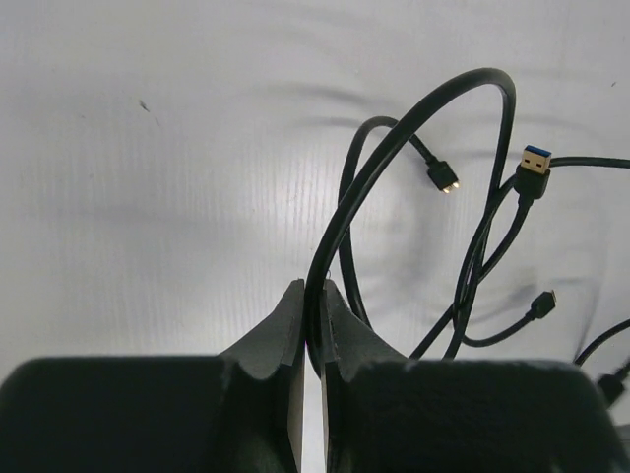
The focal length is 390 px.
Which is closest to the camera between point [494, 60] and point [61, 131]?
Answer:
Point [61, 131].
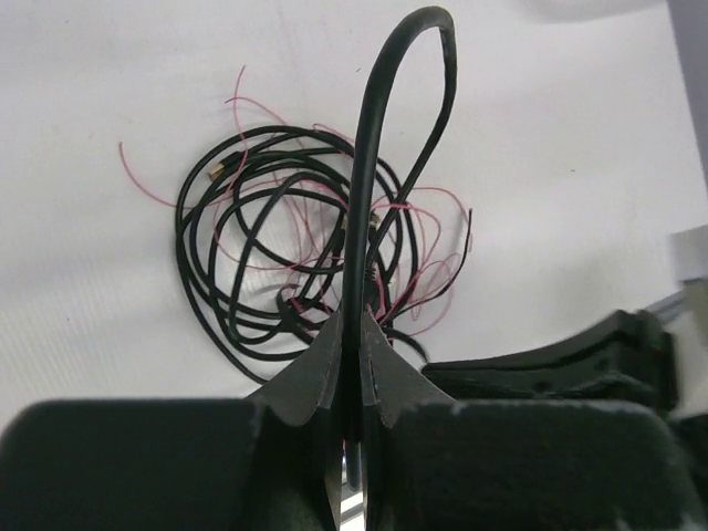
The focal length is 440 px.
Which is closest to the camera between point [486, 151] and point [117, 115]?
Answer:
Point [117, 115].
